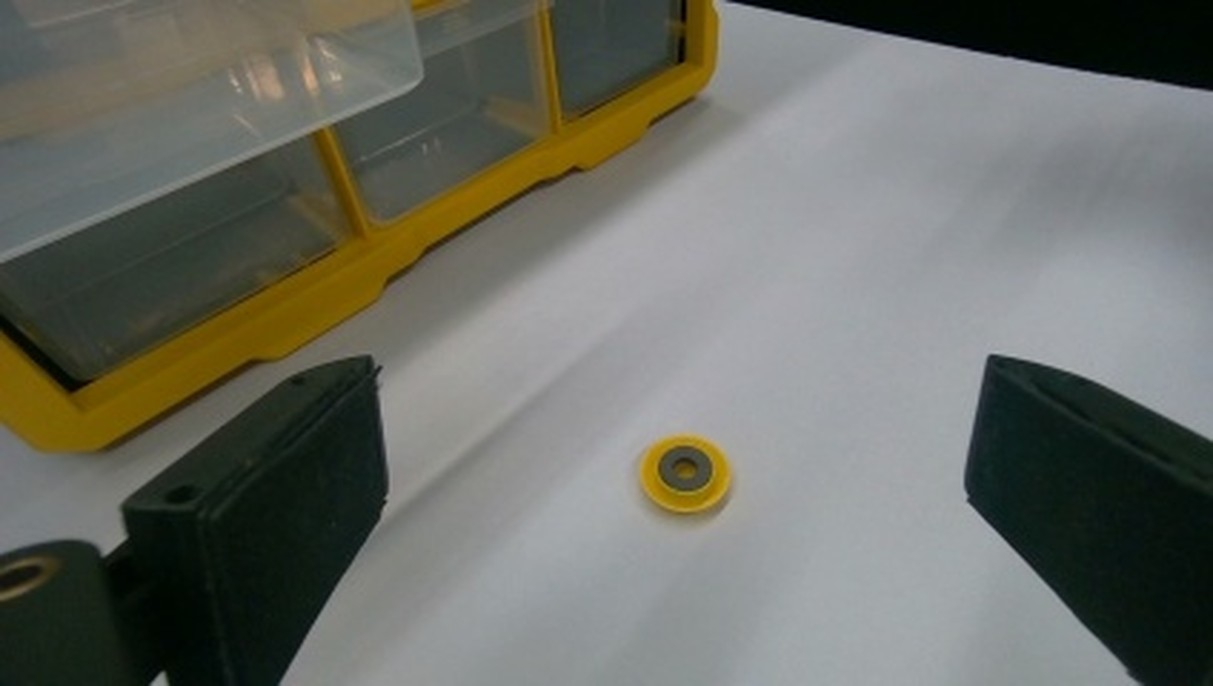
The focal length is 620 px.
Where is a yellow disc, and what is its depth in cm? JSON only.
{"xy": [685, 464], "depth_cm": 20.8}
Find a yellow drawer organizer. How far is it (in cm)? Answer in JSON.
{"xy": [175, 278], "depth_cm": 22.9}
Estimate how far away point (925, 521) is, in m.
0.193
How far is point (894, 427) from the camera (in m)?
0.219
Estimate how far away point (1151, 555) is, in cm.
6.5
